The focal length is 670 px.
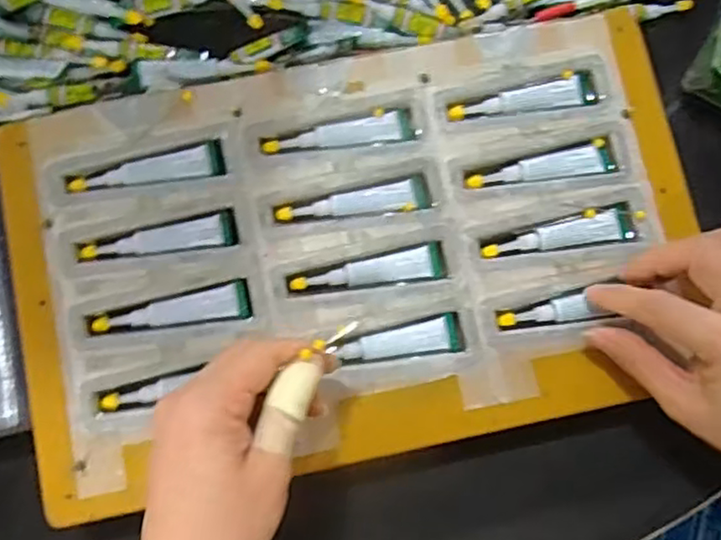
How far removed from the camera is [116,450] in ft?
1.189

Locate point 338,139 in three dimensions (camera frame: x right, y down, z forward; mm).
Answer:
(-13, -77, 393)

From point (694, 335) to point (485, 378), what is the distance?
10.6 cm

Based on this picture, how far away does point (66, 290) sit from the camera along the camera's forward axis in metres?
0.369

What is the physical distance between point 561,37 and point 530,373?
203 mm

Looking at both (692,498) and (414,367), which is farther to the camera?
(692,498)

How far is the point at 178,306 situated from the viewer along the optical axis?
374 millimetres

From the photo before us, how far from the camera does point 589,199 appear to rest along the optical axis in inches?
15.46

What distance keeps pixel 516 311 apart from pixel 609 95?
0.143 metres

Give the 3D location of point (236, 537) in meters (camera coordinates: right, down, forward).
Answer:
(-0.051, 0.109, 0.275)

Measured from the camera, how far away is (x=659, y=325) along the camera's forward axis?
0.339 metres

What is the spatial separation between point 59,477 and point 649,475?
0.339 metres

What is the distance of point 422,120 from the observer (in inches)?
15.61

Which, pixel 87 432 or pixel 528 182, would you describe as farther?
pixel 528 182

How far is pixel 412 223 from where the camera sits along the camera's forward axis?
38.6 cm

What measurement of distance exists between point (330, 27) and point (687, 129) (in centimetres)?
24.4

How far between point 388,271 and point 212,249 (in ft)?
0.332

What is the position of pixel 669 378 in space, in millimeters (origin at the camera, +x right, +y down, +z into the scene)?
(154, 54, 340)

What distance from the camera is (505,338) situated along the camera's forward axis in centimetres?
37.7

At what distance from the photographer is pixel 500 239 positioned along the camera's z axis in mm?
389

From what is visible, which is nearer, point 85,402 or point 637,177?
point 85,402
